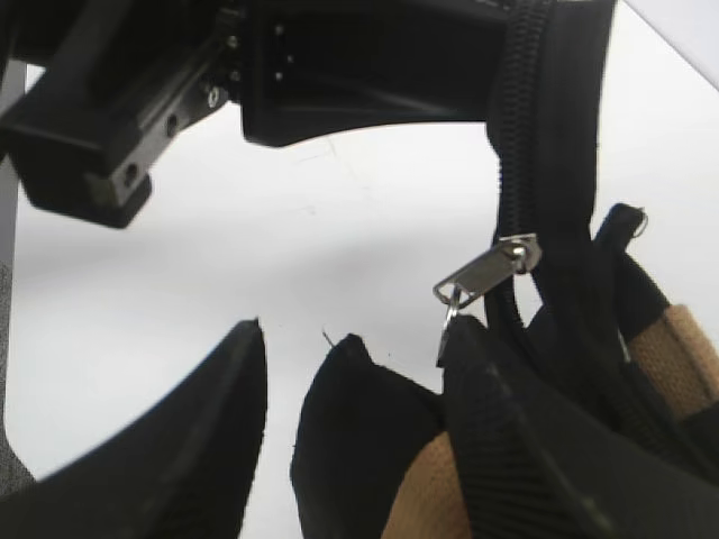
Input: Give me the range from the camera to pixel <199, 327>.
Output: around 35.3 centimetres
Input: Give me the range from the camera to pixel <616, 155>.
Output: around 40.9 centimetres
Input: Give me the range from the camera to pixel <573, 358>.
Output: around 14.1 centimetres
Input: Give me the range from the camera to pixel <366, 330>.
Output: around 34.5 centimetres
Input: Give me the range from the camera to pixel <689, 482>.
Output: around 6.4 centimetres
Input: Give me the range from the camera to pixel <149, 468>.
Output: around 6.8 centimetres
